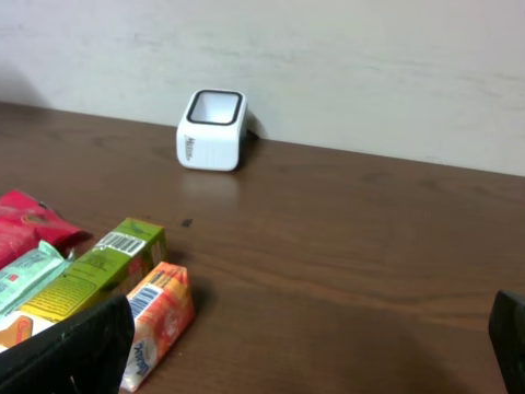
Query: Any idea how wide the white scanner is?
a: 91 millimetres
b: 47 millimetres
c: 177 millimetres
d: 24 millimetres
Result: a: 91 millimetres
Query: Compare the white scanner with the orange carton: which one is closer to the camera?
a: the orange carton
b: the white scanner
Result: a: the orange carton
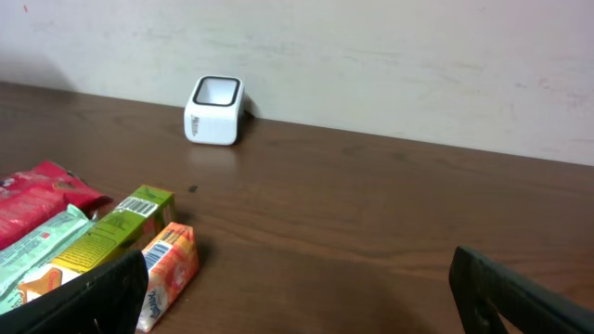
Query: Compare the orange carton with the white scanner: which one is closer to the camera?
a: the white scanner
b: the orange carton
Result: b: the orange carton
